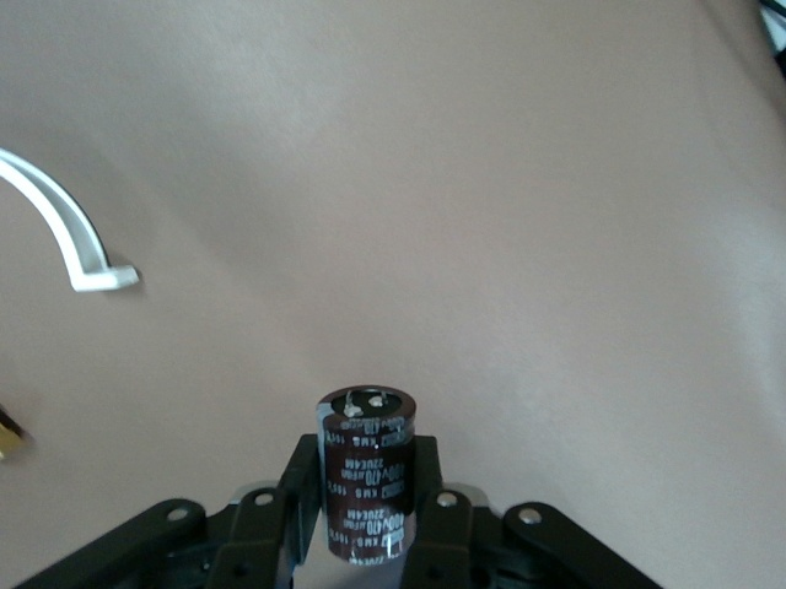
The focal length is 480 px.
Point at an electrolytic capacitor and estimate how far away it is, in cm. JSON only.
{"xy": [365, 448], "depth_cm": 12.8}
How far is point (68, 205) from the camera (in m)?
0.274
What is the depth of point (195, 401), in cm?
31.0
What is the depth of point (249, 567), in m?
0.086
